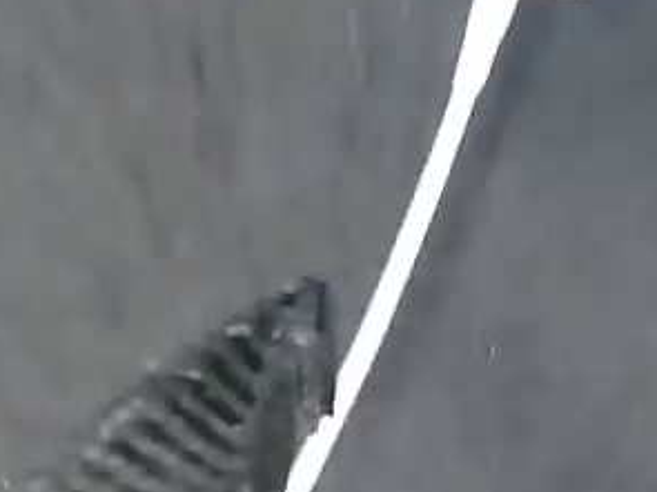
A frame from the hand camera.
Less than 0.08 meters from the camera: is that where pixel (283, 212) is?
no
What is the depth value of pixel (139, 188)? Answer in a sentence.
Along the camera's viewing axis, pixel (139, 188) is 0.156 meters out.
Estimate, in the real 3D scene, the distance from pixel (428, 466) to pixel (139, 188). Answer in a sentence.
The straight-line distance between pixel (428, 466) and pixel (139, 188) is 0.070 meters.
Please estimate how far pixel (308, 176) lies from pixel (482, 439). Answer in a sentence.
Pixel (308, 176) and pixel (482, 439) are 0.057 meters apart.
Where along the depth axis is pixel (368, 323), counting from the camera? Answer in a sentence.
The scene depth at pixel (368, 323) is 0.165 meters.
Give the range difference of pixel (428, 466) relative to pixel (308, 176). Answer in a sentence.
Depth-wise, pixel (428, 466) exceeds pixel (308, 176) by 0.026 meters.
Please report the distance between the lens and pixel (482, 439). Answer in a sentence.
From the look of it, pixel (482, 439) is 0.174 meters from the camera.
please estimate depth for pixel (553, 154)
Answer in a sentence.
The range from the camera to pixel (553, 154) is 0.146 meters.
